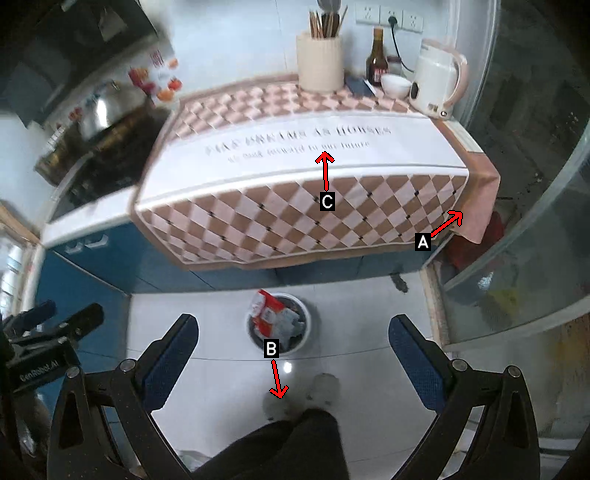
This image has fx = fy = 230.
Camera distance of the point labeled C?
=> 46.5 centimeters
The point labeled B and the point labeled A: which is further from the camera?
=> the point labeled B
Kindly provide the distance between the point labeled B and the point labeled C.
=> 97.3 centimeters
